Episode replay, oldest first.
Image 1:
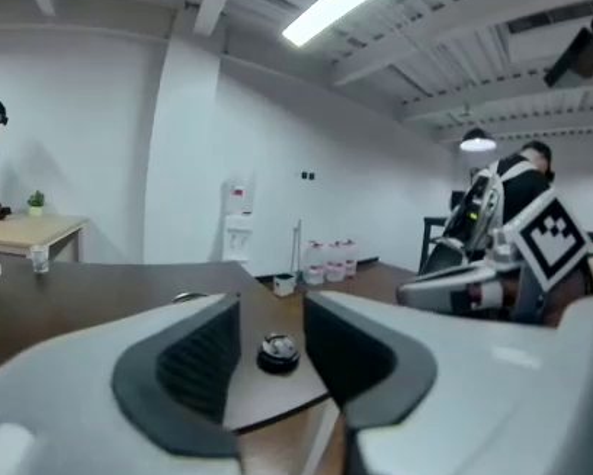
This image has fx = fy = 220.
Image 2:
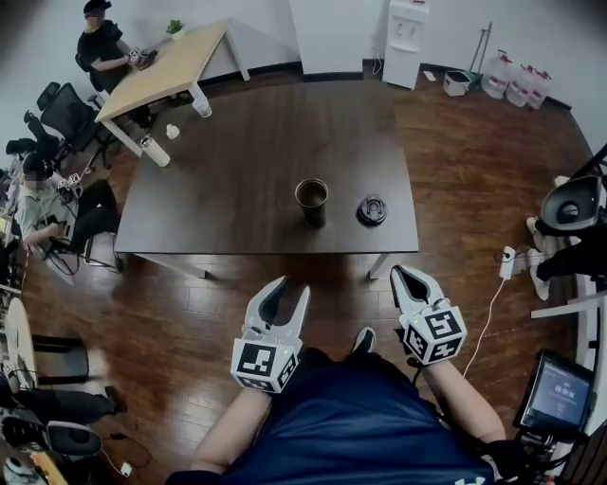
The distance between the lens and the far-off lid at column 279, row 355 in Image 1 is 0.42 m.
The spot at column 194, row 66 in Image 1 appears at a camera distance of 1.38 m.
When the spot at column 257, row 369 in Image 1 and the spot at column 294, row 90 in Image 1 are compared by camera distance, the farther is the spot at column 294, row 90 in Image 1.
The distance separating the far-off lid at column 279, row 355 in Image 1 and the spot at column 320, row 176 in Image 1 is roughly 2.52 m.
